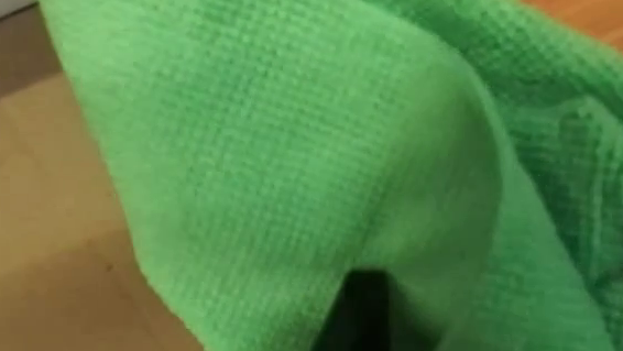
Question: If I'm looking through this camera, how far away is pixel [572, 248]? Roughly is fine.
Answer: 15cm

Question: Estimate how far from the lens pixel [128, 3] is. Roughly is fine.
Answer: 16cm

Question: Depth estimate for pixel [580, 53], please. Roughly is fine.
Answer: 15cm

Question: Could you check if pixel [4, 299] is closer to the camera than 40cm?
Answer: yes

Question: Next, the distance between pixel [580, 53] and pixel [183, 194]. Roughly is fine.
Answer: 8cm

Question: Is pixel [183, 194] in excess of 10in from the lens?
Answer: no

